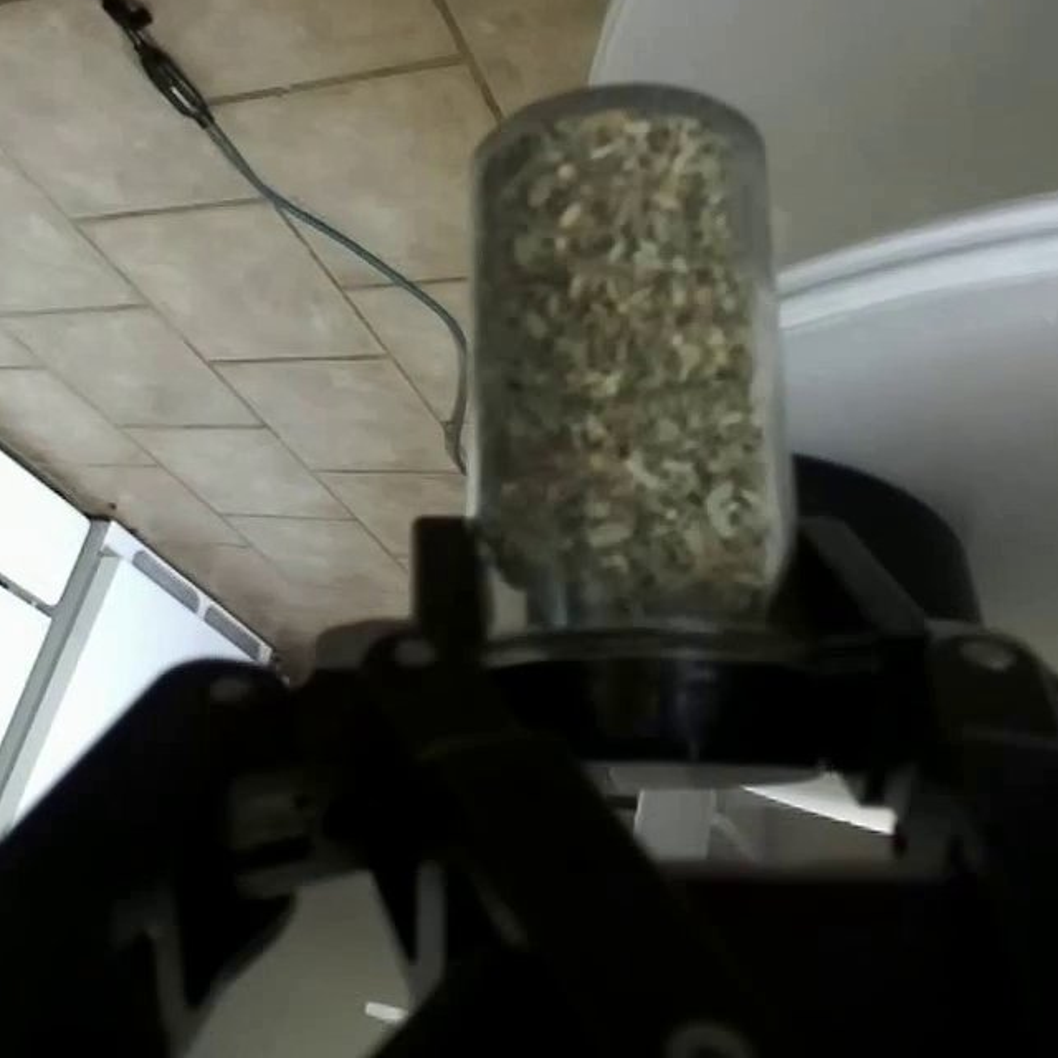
The spice bottle is approximately 1.6 inches in width.
Looking through the camera, the spice bottle is about 6.0 inches away.
